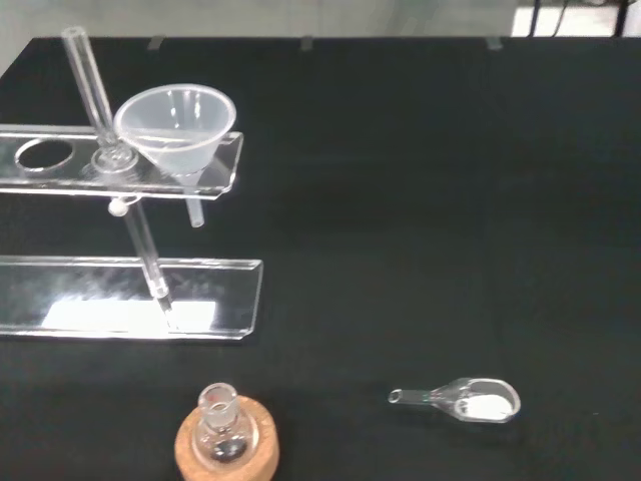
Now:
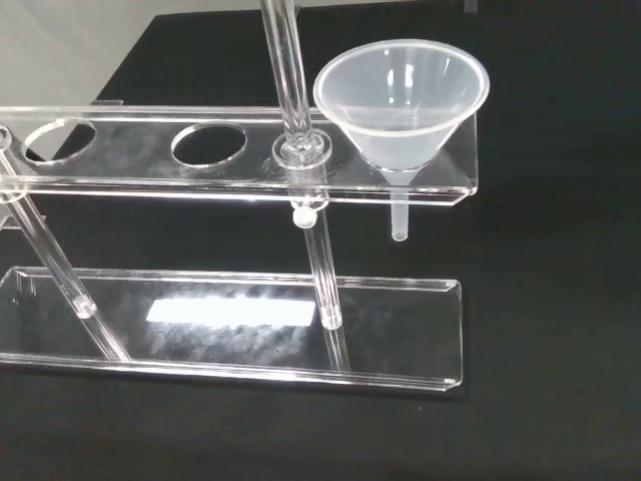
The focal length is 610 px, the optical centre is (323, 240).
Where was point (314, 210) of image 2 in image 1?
[127, 203]
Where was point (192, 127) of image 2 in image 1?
[34, 141]
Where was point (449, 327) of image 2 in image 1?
[250, 293]
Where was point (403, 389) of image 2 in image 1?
[210, 338]
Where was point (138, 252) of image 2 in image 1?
[4, 242]
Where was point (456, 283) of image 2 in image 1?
[260, 262]
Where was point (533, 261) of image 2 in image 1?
[319, 244]
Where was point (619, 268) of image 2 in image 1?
[378, 248]
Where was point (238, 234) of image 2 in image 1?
[92, 227]
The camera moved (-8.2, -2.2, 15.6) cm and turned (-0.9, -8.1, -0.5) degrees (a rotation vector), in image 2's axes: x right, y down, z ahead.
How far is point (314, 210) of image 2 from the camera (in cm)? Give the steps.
Same point in image 1: (127, 203)
Lens distortion: small
Corrected for the turn = (127, 203) rotated by (0.9, 8.1, 0.5) degrees = (219, 193)
Disparity in x = 219 − 314 = -95 px
Pixels from centre = 219 − 323 = -104 px
Depth = (focal length × move right − pixels from centre × move ahead) / disparity = (610 × (-8.2) − (-104) × 15.6) / (-95) = (-5002 − (-1622.4)) / (-95) = -3379.6 / (-95) = 35.6 cm
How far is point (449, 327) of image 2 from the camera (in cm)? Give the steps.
Same point in image 1: (250, 293)
Lens distortion: small
Corrected for the turn = (250, 293) rotated by (0.9, 8.1, 0.5) degrees = (336, 283)
Disparity in x = 336 − 449 = -113 px
Pixels from centre = 336 − 323 = 13 px
Depth = (focal length × move right − pixels from centre × move ahead) / disparity = (610 × (-8.2) − 13 × 15.6) / (-113) = (-5002 − 202.8) / (-113) = -5204.8 / (-113) = 46.1 cm
